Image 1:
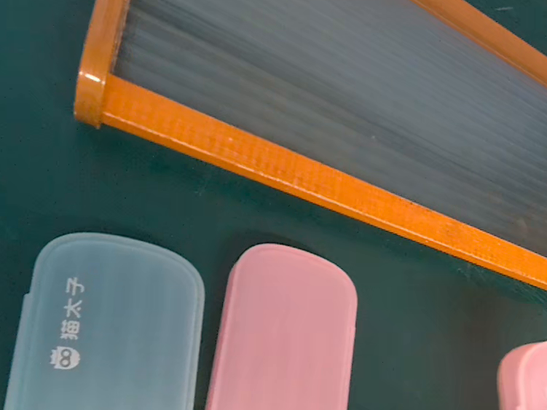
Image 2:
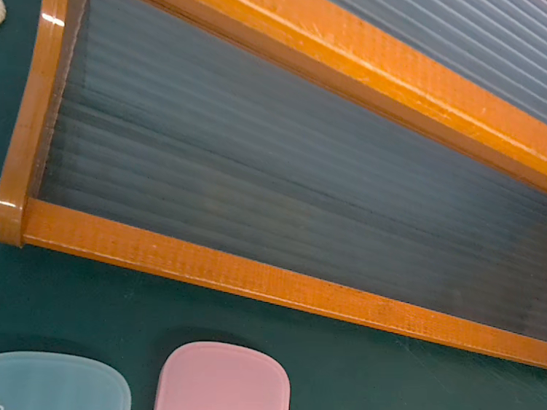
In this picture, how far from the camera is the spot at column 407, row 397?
Approx. 12.5 inches
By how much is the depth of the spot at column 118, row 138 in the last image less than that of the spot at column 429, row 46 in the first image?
2.2 inches
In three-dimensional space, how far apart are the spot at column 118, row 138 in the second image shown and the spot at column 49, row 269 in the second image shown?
Approx. 3.1 inches
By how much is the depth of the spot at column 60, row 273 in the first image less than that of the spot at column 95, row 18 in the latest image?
4.2 inches
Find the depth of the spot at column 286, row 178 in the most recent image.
Approx. 13.5 inches
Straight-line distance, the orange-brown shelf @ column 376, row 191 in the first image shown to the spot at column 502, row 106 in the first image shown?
Approx. 6.0 inches
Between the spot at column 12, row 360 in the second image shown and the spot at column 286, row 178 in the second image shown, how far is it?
Approx. 7.3 inches
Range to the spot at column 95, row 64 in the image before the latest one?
Approx. 9.6 inches
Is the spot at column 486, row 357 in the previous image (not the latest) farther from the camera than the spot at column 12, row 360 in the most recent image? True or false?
True
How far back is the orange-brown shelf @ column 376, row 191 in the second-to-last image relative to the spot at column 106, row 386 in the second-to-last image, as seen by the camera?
Approx. 3.2 inches
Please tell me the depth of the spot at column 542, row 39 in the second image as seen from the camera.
Approx. 10.6 inches
